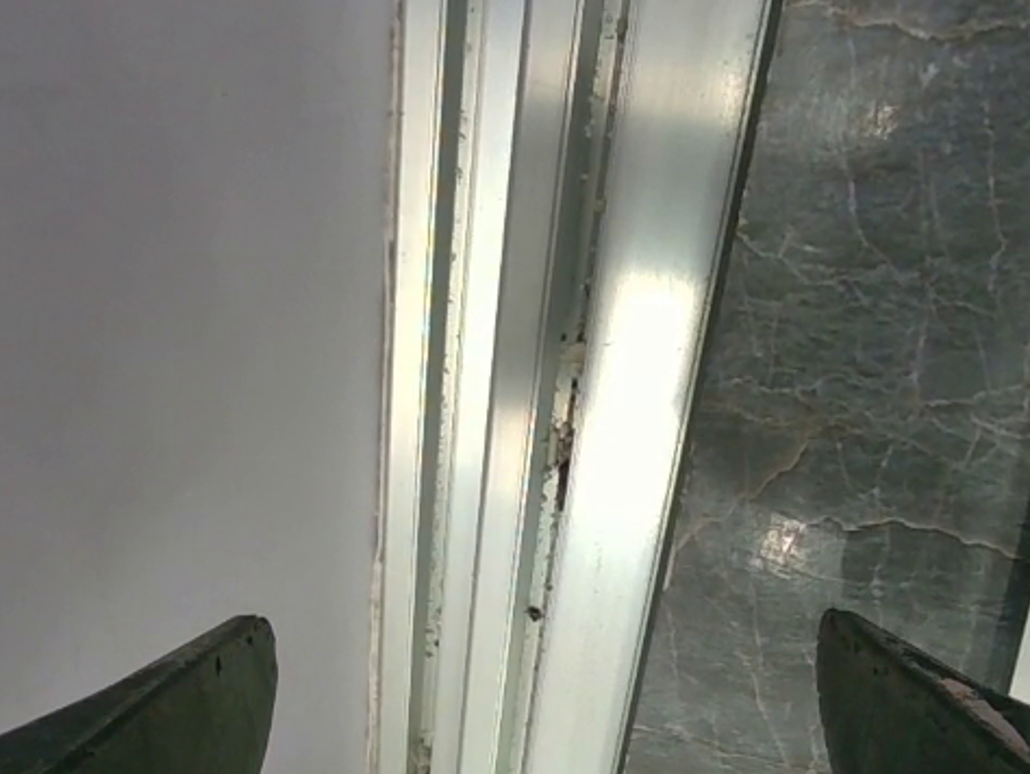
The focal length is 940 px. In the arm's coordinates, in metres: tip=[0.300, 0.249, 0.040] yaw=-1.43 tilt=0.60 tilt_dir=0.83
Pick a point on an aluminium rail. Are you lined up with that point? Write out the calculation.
Aluminium rail: at (618, 427)
Going straight down, the gripper lands at: (613, 545)
Offset right in the image ≈ 0.000 m
Offset up in the image ≈ 0.022 m
Image right, in the arm's axes = (cos(yaw), sin(yaw)) = (cos(-1.43), sin(-1.43)) = (0.140, -0.990)
Image up, in the arm's axes = (-sin(yaw), cos(yaw)) = (0.990, 0.140)
Move = offset right × image right + offset up × image up = 0.000 × (0.140, -0.990) + 0.022 × (0.990, 0.140) = (0.022, 0.003) m
Goal = tip + move = (0.300, 0.249) + (0.022, 0.003) = (0.322, 0.252) m
Distance to move = √(0.022² + 0.003²) = 0.022 m
Lined up (within 0.02 m)? 0.022 ≥ 0.02, so no
